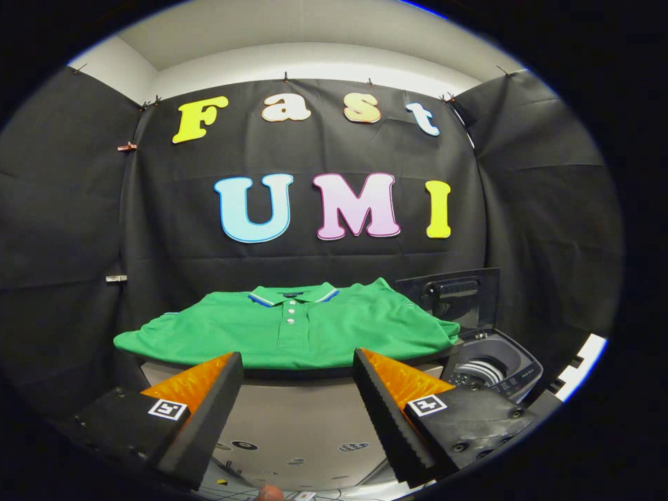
Let me know the depth of the spot at [117, 357]. (in cm) Answer in a sentence.
Answer:
The camera is separated from the spot at [117, 357] by 53.7 cm.
Need depth of the spot at [423, 206] from the camera. (in cm) Answer in a sentence.
Answer:
Along the camera's viewing axis, the spot at [423, 206] is 100.5 cm out.
Compare the depth of the spot at [444, 127] and the spot at [419, 406]. Which is farther? Answer in a sentence.
Answer:
Comparing the spot at [444, 127] with the spot at [419, 406], the object at greater depth is the spot at [444, 127].
Measure how far the spot at [419, 406] and the spot at [343, 126] are from each other. (in cm) Answer in a sentence.
Answer:
The direct distance between the spot at [419, 406] and the spot at [343, 126] works out to 113.4 cm.
Give the depth of the spot at [422, 146] relative to the camera. (in cm) Use a full sentence.
Answer:
The distance from the camera to the spot at [422, 146] comes out to 100.8 cm.
how far apart the spot at [289, 131] and the spot at [117, 357]
(in cm) Answer in a sentence.
Answer:
The real-world distance between the spot at [289, 131] and the spot at [117, 357] is approximately 142.0 cm.
What depth would a depth sensor at the camera report for the spot at [289, 131]? (in cm) Answer in a sentence.
Answer:
Seen from the camera, the spot at [289, 131] lies at a depth of 88.0 cm.
